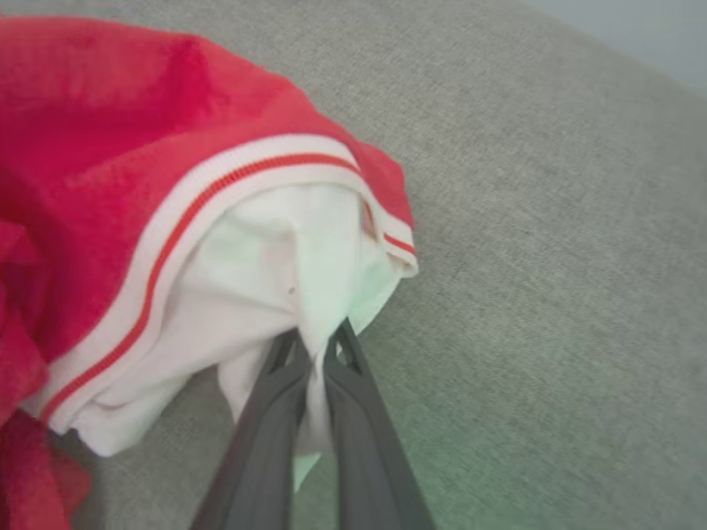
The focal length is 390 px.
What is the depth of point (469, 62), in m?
0.183
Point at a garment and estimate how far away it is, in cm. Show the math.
Location: (101, 210)
Endpoints: (113, 23), (113, 453)
Size in the image = 453 - 23 = 430 px
Real size ≈ 11.1 cm
Depth = focal length × real size / size in the image = 390 × 11.1 / 430 = 10.1 cm
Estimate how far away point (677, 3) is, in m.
0.272
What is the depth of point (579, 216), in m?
0.150
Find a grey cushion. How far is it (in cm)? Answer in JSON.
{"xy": [590, 343], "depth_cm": 13.0}
